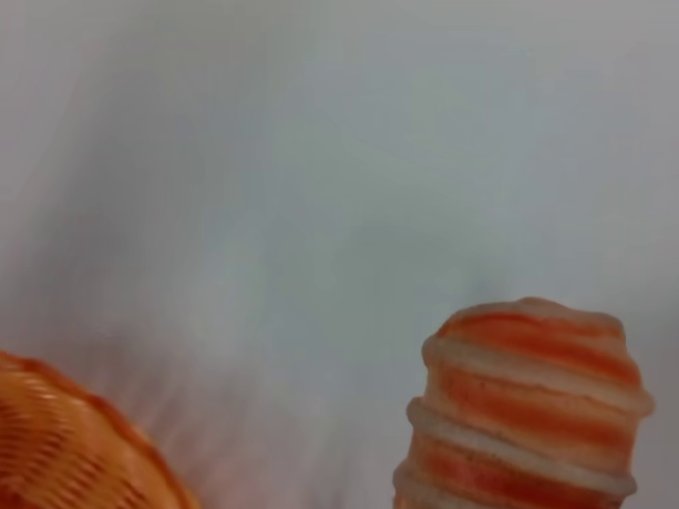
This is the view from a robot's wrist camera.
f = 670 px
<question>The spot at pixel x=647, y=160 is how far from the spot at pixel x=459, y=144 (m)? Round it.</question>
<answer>0.08 m</answer>
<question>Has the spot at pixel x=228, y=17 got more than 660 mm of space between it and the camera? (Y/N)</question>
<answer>N</answer>
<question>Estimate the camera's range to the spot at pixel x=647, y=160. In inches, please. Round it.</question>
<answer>11 in</answer>
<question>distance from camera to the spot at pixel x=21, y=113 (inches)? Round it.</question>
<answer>14 in</answer>
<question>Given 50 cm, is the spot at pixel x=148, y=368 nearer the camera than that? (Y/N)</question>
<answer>Y</answer>
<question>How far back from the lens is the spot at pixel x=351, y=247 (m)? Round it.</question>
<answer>0.29 m</answer>
